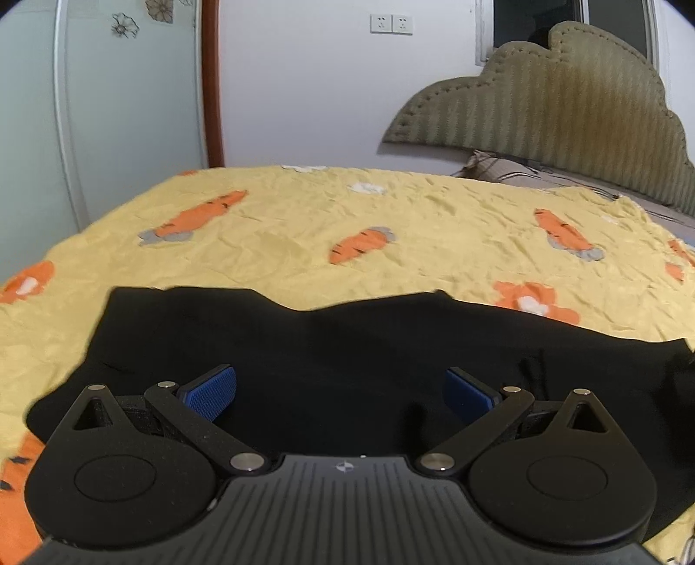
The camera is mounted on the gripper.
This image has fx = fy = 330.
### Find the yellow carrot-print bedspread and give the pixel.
(391, 226)

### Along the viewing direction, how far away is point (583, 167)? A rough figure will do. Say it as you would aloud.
Forty-five inches.

